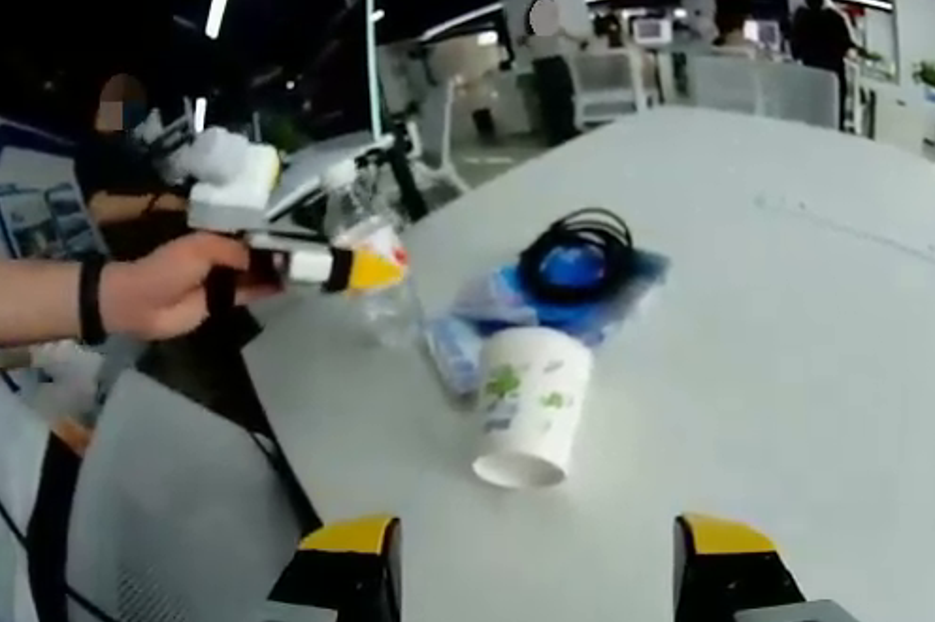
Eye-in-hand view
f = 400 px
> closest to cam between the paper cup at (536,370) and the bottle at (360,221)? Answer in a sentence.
I'd say the paper cup.
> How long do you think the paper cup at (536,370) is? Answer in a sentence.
My estimate is 9.5 cm.
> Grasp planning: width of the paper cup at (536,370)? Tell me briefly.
Roughly 5.8 cm.
